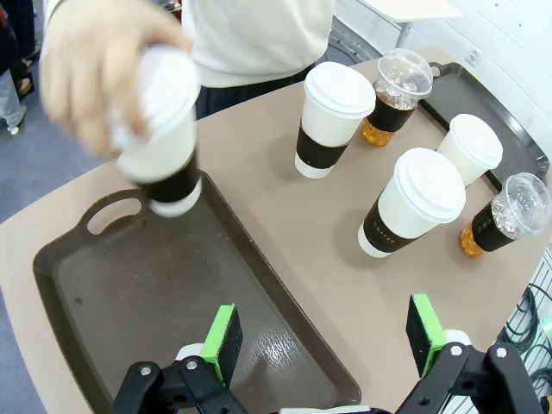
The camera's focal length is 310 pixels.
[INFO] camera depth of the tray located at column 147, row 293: 37 centimeters
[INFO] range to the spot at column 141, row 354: 33 centimeters
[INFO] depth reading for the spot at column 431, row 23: 148 centimeters
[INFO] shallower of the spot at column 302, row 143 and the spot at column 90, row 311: the spot at column 90, row 311
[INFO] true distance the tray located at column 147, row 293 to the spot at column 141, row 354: 8 centimeters
